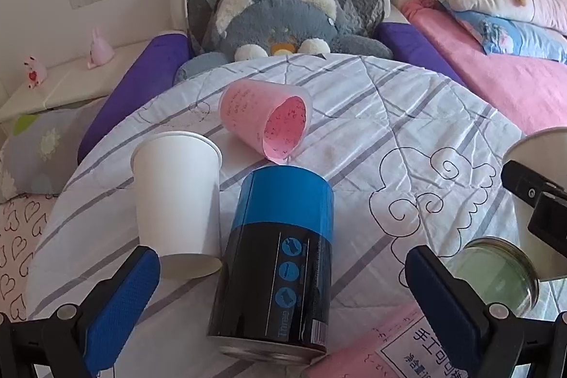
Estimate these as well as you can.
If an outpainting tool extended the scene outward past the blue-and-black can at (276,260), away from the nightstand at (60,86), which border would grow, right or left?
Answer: Right
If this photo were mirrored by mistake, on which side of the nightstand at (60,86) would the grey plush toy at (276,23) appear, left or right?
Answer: Left
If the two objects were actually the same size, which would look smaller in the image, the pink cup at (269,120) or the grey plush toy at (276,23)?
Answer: The grey plush toy
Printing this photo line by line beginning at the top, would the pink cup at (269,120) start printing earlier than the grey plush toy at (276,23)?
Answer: No
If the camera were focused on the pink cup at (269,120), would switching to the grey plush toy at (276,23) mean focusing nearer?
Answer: No
